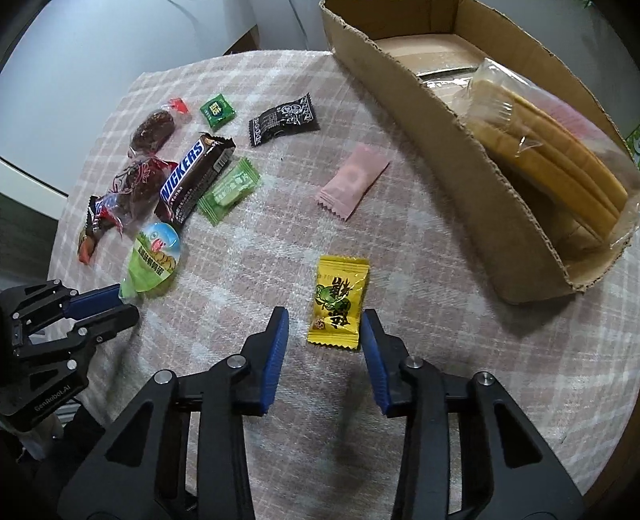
Checking the pink sachet near (343, 192) against the cardboard box near (525, 268), the farther from the camera turns out to be the pink sachet.
The span of the yellow candy packet near (341, 280) from edge to edge is 24 mm.
Taking depth into account, the pink sachet near (343, 192) and the yellow candy packet near (341, 280) are 50 mm apart.
The range from the camera to the yellow candy packet near (341, 280) is 122 mm.
The true length of the yellow candy packet near (341, 280), not its pixel size, is 45 mm.
